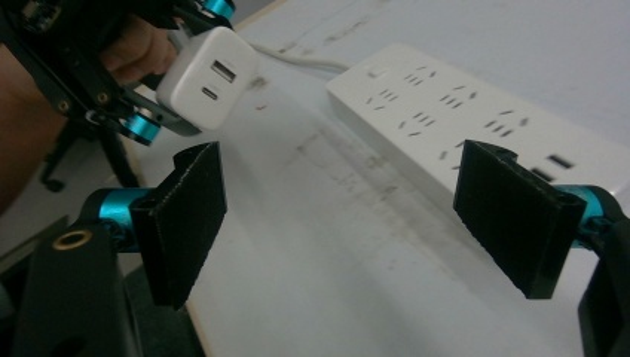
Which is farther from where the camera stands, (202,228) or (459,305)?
(459,305)

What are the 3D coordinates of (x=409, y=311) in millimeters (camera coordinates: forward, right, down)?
(183, 55, 75)

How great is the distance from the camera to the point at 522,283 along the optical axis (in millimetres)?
83

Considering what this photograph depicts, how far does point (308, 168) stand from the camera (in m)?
0.281

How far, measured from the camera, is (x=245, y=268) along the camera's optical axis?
238mm

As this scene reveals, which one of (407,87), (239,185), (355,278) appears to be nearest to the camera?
(355,278)

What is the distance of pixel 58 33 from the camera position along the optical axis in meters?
0.175

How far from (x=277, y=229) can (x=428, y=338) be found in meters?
0.128

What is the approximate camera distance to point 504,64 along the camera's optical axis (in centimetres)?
28.3

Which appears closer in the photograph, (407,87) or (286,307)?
(286,307)

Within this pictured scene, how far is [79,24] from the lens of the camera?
0.183 metres

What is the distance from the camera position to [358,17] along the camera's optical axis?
427 mm

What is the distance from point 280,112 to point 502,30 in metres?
0.236

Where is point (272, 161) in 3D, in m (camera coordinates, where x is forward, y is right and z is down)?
(0.301, -0.038, -0.017)

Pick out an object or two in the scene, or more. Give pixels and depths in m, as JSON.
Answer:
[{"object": "charger", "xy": [208, 73], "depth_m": 0.164}, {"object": "power strip", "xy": [461, 125], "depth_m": 0.218}]

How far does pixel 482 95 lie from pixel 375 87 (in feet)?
0.275

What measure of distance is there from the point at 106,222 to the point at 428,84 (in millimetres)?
242

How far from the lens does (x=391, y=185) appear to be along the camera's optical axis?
9.51 inches
